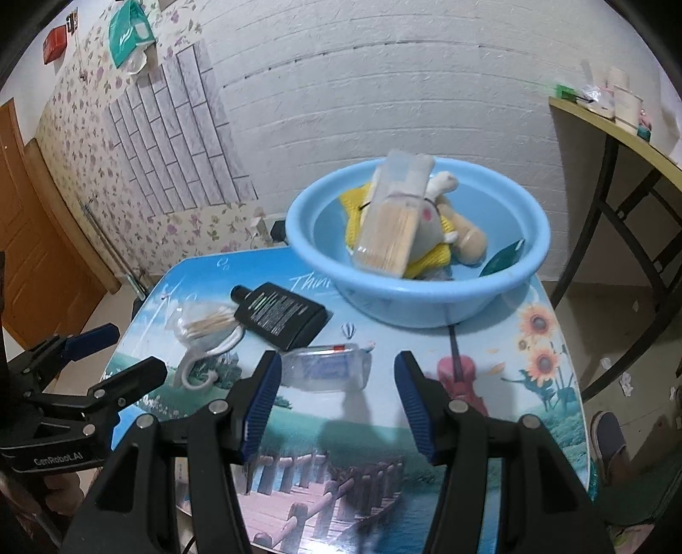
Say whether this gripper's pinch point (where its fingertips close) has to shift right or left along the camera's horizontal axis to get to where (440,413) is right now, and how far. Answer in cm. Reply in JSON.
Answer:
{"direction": "right", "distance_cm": 3.3}

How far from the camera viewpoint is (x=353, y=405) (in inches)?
7.75

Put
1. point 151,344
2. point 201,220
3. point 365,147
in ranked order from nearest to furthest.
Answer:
point 151,344
point 365,147
point 201,220

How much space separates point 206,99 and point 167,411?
2.617 ft

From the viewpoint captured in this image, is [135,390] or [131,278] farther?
[131,278]

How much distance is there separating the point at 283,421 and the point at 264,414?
12.5 cm

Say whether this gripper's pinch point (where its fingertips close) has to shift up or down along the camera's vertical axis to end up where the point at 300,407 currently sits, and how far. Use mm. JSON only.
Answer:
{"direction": "down", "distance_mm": 65}

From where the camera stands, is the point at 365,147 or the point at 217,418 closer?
the point at 217,418

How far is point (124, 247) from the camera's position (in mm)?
1193

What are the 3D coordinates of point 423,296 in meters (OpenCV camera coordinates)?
(0.049, 0.006, 0.146)

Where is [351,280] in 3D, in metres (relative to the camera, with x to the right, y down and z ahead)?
(0.008, -0.004, 0.163)

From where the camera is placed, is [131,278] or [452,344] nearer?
[452,344]

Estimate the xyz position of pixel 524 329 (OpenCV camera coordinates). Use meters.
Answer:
(0.183, 0.042, 0.209)

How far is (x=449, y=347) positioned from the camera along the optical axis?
217 mm

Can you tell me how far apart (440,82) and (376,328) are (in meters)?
0.591

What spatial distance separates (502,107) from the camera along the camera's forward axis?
43.4 cm

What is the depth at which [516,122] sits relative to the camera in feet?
1.465

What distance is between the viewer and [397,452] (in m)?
0.162

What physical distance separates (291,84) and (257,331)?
2.043 ft

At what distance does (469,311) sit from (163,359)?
0.343 metres

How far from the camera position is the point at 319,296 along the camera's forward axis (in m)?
0.293

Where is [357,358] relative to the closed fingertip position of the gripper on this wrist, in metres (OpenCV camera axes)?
(0.013, 0.017, 0.061)

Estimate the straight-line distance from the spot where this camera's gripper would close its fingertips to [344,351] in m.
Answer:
0.064

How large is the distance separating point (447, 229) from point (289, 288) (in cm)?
19.3

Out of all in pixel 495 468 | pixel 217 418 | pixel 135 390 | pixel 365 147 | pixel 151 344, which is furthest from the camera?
pixel 365 147

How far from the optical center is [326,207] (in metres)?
0.292

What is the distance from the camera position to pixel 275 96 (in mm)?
542
